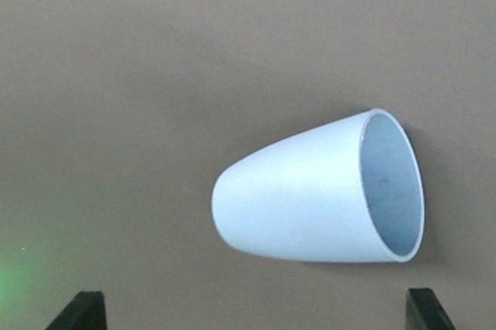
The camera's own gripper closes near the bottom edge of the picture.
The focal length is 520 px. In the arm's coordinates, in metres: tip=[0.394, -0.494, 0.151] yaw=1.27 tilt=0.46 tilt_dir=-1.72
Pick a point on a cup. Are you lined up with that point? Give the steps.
Cup: pixel (320, 190)
Spot straight below the gripper: (349, 236)
Offset right in the image ≈ -0.013 m
Offset up in the image ≈ 0.021 m
Image right, in the arm's axes = (cos(yaw), sin(yaw)) = (cos(1.27), sin(1.27)) = (0.296, 0.955)
Image up, in the arm's axes = (-sin(yaw), cos(yaw)) = (-0.955, 0.296)
Move = offset right × image right + offset up × image up = -0.013 × (0.296, 0.955) + 0.021 × (-0.955, 0.296) = (-0.024, -0.006) m
New position = tip + move = (0.394, -0.494) + (-0.024, -0.006) = (0.370, -0.500) m
Distance to move = √((-0.024)² + (-0.006)²) = 0.025 m
Lined up (within 0.02 m)? 0.025 ≥ 0.02, so no
